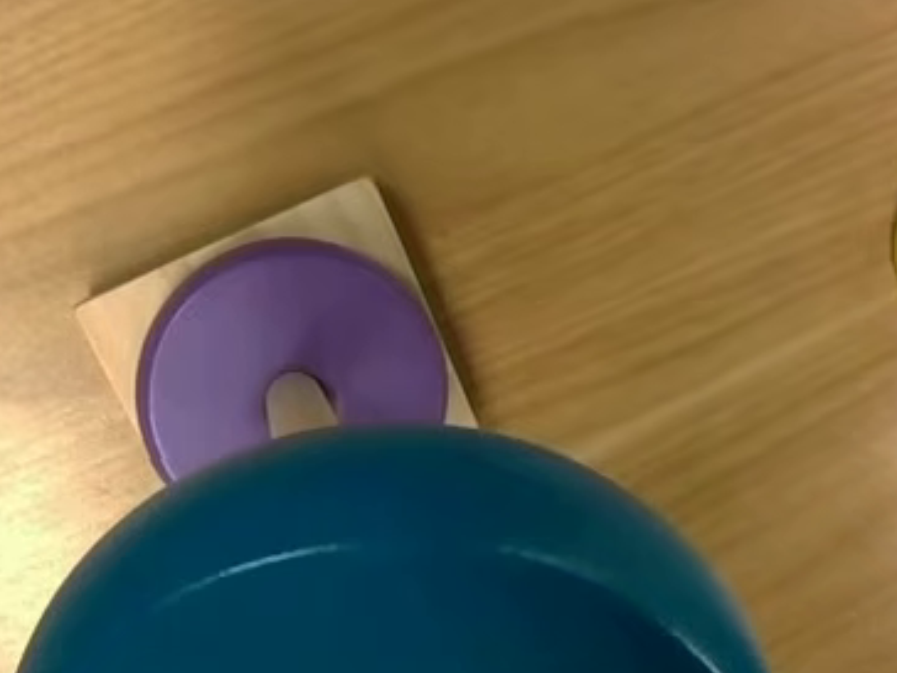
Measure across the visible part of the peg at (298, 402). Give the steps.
Actual span ≈ 1.4 cm
Opposite edges: (266, 409), (326, 396)
Span in the image = √((326 - 266)² + (409 - 396)²) = 61 px
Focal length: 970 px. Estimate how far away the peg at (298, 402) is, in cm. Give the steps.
Distance from the camera = focal length · actual span / span in the image = 970 · 1.4 / 61 = 22.3 cm
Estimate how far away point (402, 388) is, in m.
0.24
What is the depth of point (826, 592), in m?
0.32
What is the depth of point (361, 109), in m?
0.26
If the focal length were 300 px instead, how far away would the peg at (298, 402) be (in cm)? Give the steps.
Distance from the camera = focal length · actual span / span in the image = 300 · 1.4 / 61 = 6.9 cm
